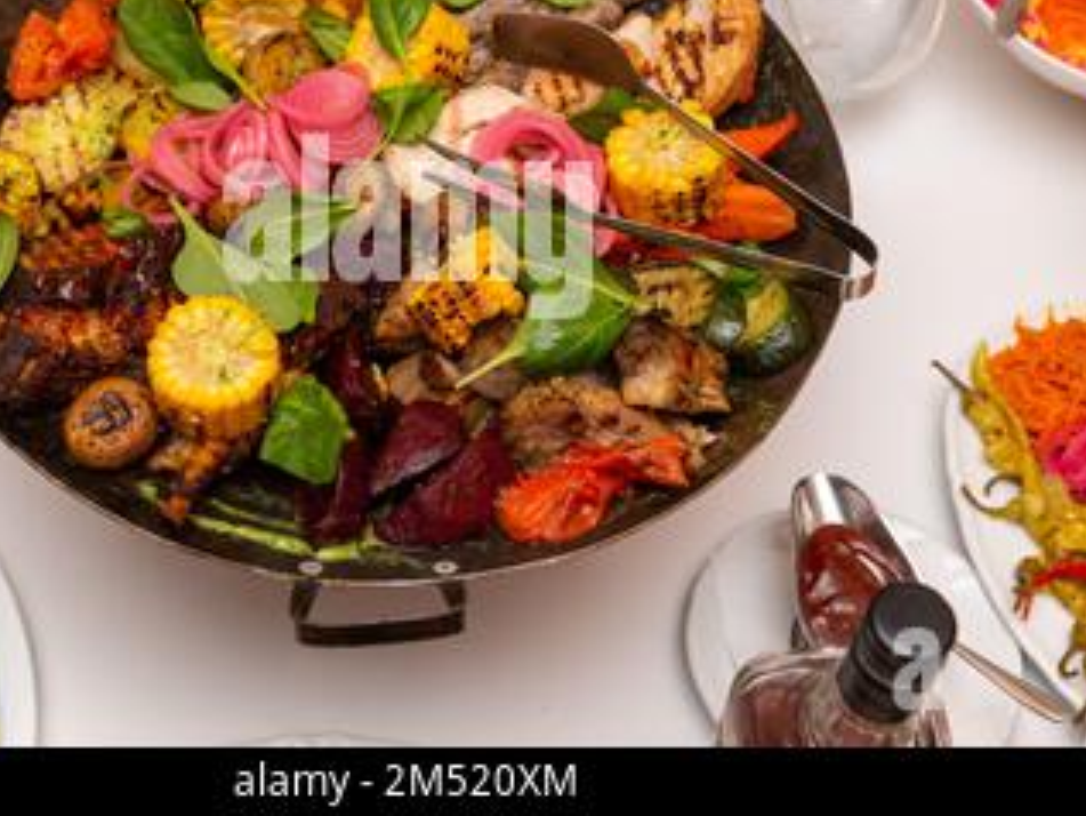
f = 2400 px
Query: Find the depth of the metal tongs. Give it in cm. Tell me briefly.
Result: The depth is 110.3 cm.
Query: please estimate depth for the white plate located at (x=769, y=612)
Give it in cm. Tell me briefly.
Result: Around 107.0 cm.
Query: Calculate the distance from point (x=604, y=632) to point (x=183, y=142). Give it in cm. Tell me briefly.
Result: It comes to 29.2 cm.
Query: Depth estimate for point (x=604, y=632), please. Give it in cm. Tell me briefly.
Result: Roughly 108.8 cm from the viewpoint.
